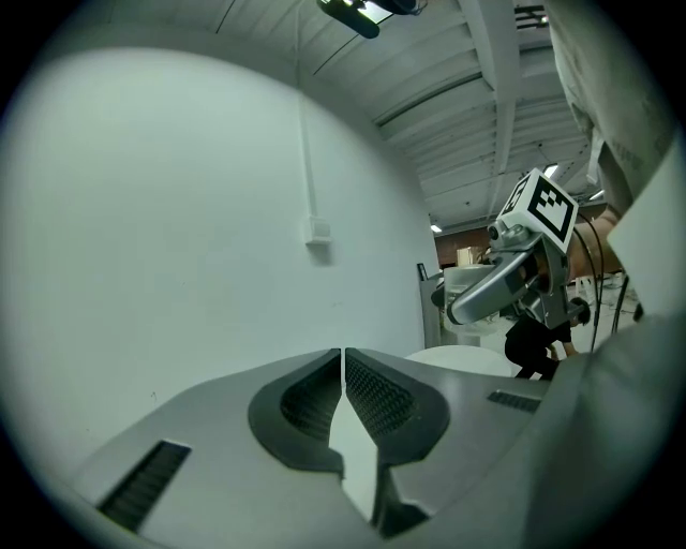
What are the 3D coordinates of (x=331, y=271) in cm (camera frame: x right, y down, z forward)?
(-4.4, -0.6, 57.9)

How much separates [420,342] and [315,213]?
3.931ft

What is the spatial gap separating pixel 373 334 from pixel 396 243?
23.21 inches

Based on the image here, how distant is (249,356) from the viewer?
342mm

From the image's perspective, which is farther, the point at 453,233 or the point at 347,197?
the point at 453,233

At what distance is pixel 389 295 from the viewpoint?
2.839 feet

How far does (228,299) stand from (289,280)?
0.570 feet

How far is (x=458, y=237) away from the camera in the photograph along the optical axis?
4.949 meters

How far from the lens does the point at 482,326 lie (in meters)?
0.128

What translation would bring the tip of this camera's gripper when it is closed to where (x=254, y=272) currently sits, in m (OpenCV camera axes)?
(-0.237, -0.055, 0.274)

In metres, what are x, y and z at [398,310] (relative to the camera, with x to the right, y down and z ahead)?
(0.322, 0.220, 0.920)

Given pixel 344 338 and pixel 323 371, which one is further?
pixel 344 338

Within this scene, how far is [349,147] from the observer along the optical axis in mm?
789

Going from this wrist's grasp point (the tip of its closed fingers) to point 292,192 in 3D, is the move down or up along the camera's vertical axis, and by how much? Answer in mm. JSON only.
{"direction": "up", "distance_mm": 322}

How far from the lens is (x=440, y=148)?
154.5 centimetres

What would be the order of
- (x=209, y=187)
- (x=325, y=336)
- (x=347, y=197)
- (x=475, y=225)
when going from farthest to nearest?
(x=475, y=225) > (x=347, y=197) > (x=325, y=336) > (x=209, y=187)

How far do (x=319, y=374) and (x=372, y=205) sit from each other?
906 millimetres

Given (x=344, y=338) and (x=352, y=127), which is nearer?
(x=344, y=338)

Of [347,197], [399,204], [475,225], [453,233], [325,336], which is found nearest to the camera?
[325,336]

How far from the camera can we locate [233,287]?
1.118 ft

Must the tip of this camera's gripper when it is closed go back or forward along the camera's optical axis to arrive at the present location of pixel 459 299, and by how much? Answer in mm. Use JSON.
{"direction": "forward", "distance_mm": 19}

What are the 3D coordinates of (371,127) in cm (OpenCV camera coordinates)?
(23.6, -125.8, 109.8)

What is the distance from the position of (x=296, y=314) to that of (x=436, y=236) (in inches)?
240.10

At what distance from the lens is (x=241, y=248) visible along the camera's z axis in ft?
1.197

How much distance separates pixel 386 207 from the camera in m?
0.985

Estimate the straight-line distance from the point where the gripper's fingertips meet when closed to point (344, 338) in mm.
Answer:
513

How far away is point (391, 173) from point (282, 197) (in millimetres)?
1102
